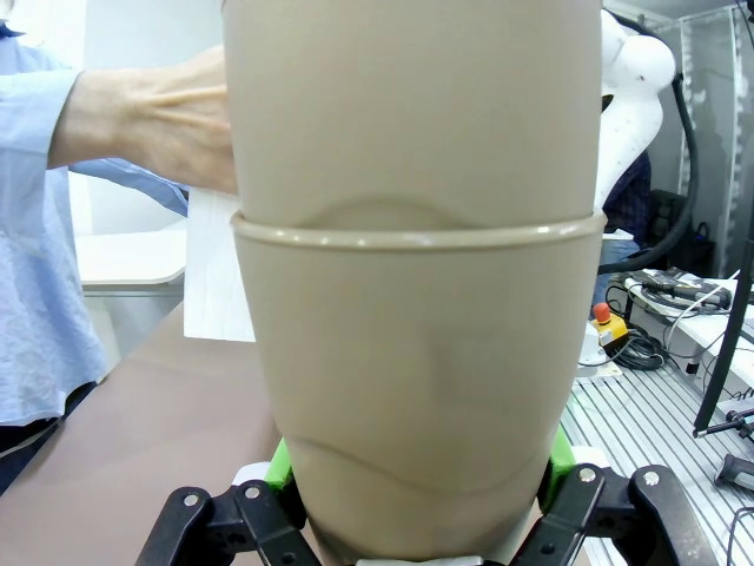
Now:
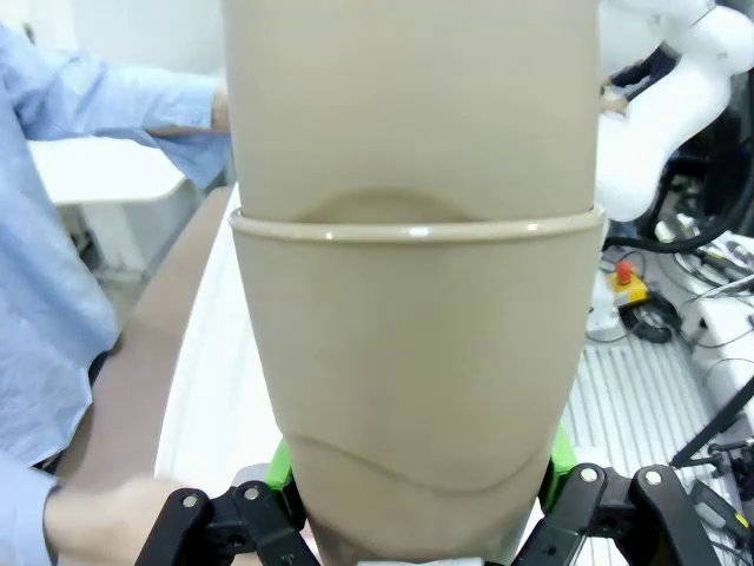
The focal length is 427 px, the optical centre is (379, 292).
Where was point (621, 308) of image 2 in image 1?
[606, 347]
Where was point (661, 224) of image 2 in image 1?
[629, 280]
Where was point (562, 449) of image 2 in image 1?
on the gripper
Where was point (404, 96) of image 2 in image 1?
out of view
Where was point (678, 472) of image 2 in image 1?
[704, 459]
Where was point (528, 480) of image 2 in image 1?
on the gripper
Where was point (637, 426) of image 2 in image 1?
[650, 430]
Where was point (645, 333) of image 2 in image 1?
[634, 362]
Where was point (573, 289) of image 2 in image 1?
on the gripper
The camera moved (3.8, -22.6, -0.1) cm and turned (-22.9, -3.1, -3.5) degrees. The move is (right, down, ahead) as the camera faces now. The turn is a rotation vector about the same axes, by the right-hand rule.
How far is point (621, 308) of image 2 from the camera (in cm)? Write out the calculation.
Same point in image 1: (606, 347)
Lens distortion: too large to triangulate
Depth by eye ≈ 84.9 cm
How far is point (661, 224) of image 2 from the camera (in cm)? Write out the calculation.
Same point in image 1: (629, 280)
Lens distortion: too large to triangulate
Depth by eye ≈ 97.8 cm
